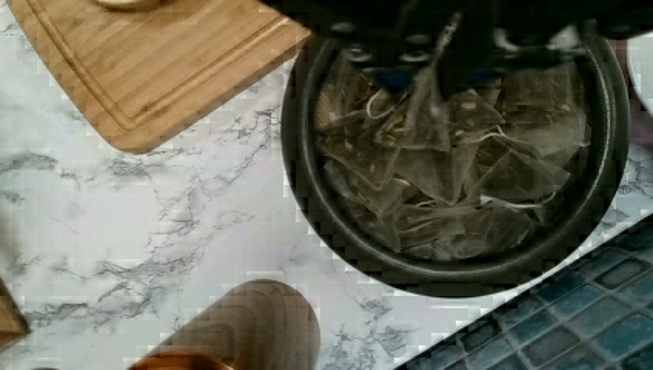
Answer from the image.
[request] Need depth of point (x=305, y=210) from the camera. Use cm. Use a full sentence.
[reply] Looking through the camera, point (x=305, y=210) is about 23 cm away.
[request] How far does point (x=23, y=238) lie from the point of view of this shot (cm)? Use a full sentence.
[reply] Along the camera's viewing axis, point (x=23, y=238) is 39 cm out.
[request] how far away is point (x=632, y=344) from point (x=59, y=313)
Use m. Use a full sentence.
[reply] From point (x=59, y=313) to point (x=632, y=344) it is 0.40 m.
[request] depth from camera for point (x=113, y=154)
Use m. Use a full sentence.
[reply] Point (x=113, y=154) lies at roughly 0.38 m from the camera.
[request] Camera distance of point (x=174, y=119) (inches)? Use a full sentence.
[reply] The range from the camera to point (x=174, y=119) is 14 in.
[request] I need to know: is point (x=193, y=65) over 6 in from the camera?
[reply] yes
